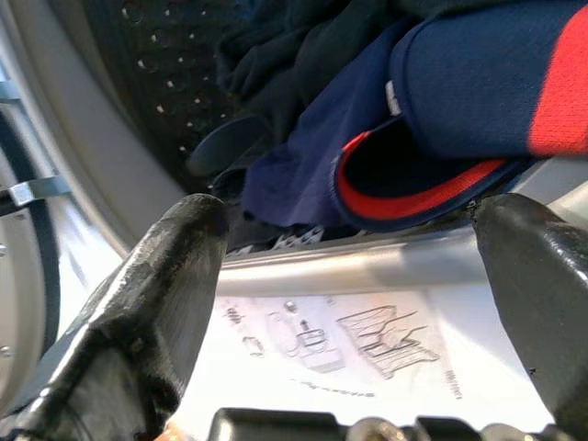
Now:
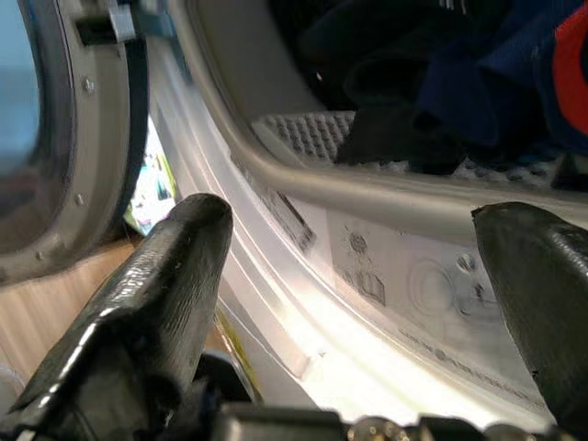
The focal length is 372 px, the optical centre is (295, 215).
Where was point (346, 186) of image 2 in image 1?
hidden
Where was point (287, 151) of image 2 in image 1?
hidden
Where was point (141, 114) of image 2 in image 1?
[52, 256]
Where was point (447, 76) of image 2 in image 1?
[254, 182]
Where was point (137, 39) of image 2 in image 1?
[36, 199]
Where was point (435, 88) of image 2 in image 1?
[248, 192]
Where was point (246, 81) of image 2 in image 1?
[135, 209]
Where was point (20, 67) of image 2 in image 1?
out of view
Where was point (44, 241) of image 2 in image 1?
out of view
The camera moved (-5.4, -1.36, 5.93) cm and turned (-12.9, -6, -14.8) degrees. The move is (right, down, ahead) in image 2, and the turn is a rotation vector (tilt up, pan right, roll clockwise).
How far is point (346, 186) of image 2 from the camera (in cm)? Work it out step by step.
Match in image 1: hidden, so can't triangulate
Estimated depth ≈ 17.1 cm
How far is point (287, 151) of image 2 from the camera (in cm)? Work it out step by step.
Match in image 1: hidden, so can't triangulate
Estimated depth ≈ 22.7 cm
